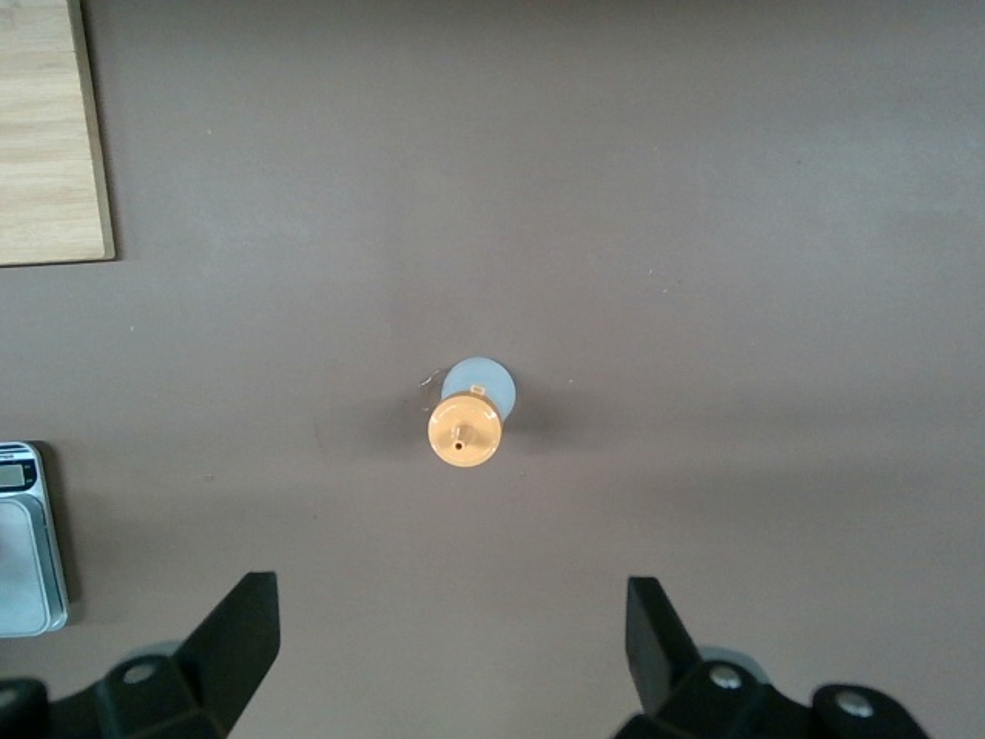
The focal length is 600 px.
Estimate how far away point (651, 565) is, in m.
0.607
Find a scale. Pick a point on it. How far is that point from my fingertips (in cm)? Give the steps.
Where the fingertips would meet: pixel (457, 588), depth ≈ 16.4 cm
Scale: pixel (33, 581), depth ≈ 59.2 cm
Ahead = object depth - fingertip depth = 59.2 - 16.4 = 42.8 cm
Right of the fingertips ≈ -45.4 cm
Down from the fingertips ≈ 15.0 cm
Distance = √(ahead² + right² + down²) = √(42.8² + (-45.4)² + 15.0²) = 64.2 cm
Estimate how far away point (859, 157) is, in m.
0.543
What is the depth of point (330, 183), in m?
0.562
